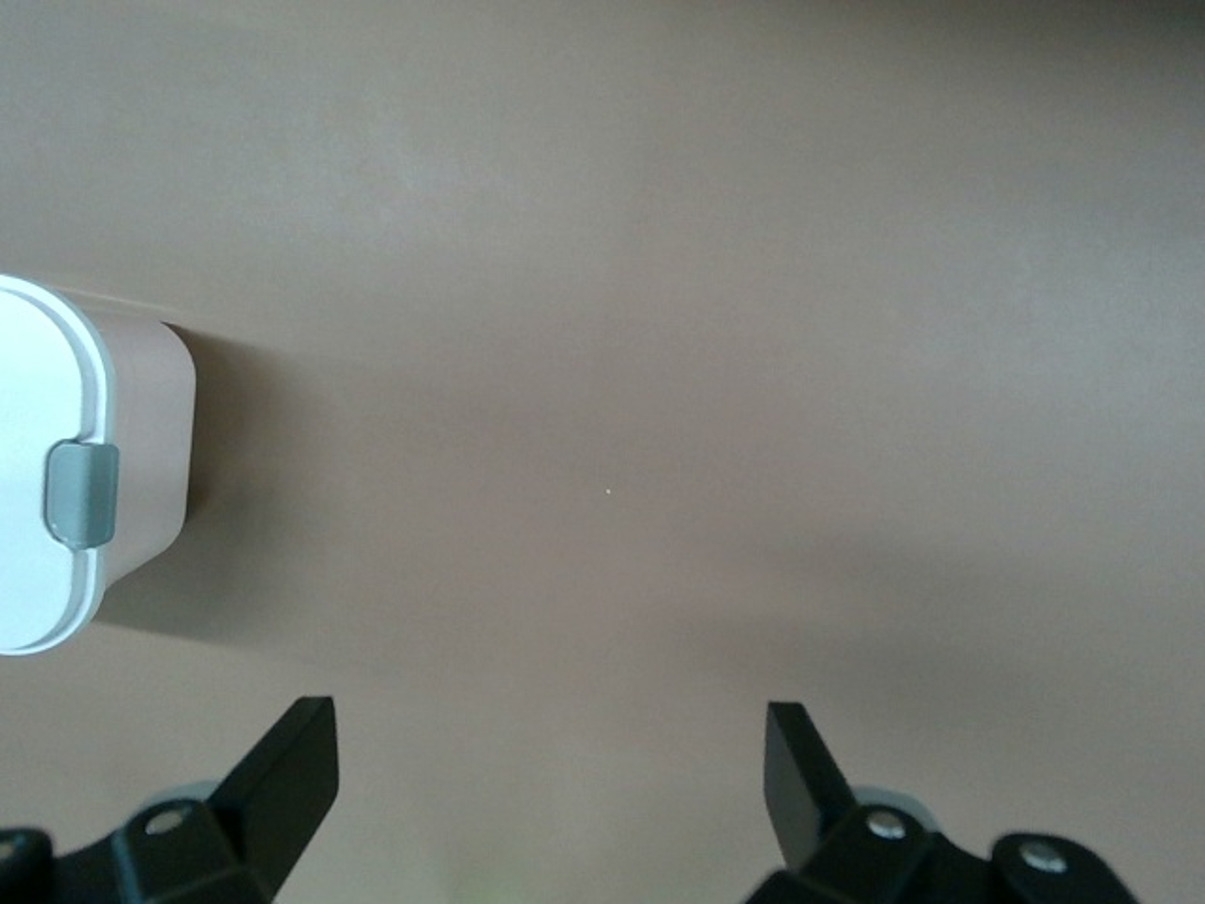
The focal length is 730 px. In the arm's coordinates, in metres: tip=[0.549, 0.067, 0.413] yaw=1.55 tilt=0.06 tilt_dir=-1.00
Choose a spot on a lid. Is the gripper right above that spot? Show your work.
Lid: pixel (57, 368)
Going straight down, the gripper lands at: (613, 452)
Offset right in the picture ≈ -0.322 m
Offset up in the picture ≈ 0.075 m
Picture right, in the arm's axes = (cos(yaw), sin(yaw)) = (cos(1.55), sin(1.55)) = (0.021, 1.000)
Picture up, in the arm's axes = (-sin(yaw), cos(yaw)) = (-1.000, 0.021)
Move = offset right × picture right + offset up × picture up = -0.322 × (0.021, 1.000) + 0.075 × (-1.000, 0.021) = (-0.082, -0.320) m
Target = tip + move = (0.549, 0.067) + (-0.082, -0.320) = (0.467, -0.253) m
Length of the move = √((-0.082)² + (-0.320)²) = 0.330 m
Lined up (within 0.02 m)? 0.330 ≥ 0.02, so no
